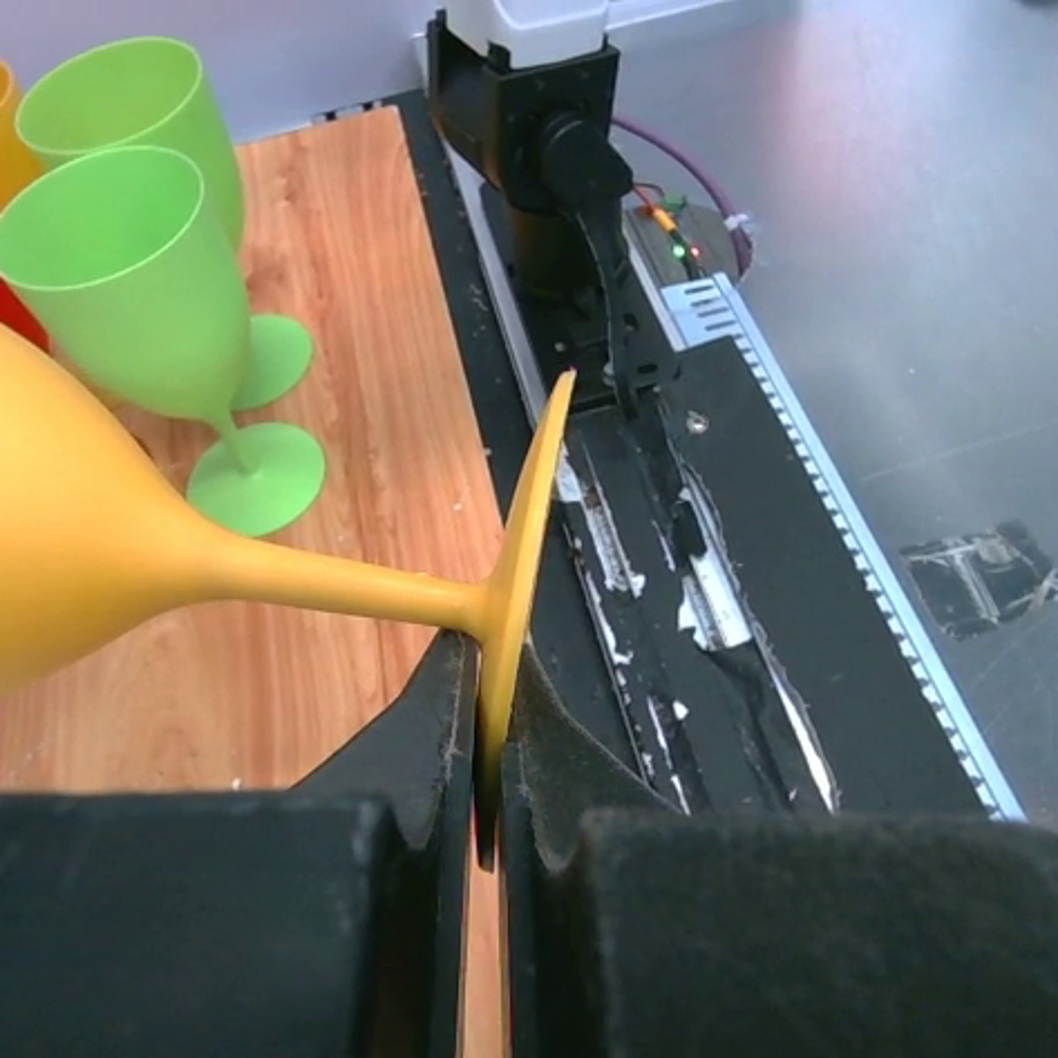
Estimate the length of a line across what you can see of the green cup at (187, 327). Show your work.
Actual span ~ 18.2 cm
Edge pixels: (57, 171), (321, 486)
Apparent span = sqrt((321 - 57)**2 + (486 - 171)**2) = 411 px
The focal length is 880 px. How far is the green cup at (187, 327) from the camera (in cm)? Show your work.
Distance = focal length * actual span / apparent span = 880 * 18.2 / 411 = 39.0 cm
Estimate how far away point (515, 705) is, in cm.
10.7
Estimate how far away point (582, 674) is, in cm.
38.5
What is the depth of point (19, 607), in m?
0.122
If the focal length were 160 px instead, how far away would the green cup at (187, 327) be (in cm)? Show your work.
Distance = focal length * actual span / apparent span = 160 * 18.2 / 411 = 7.1 cm
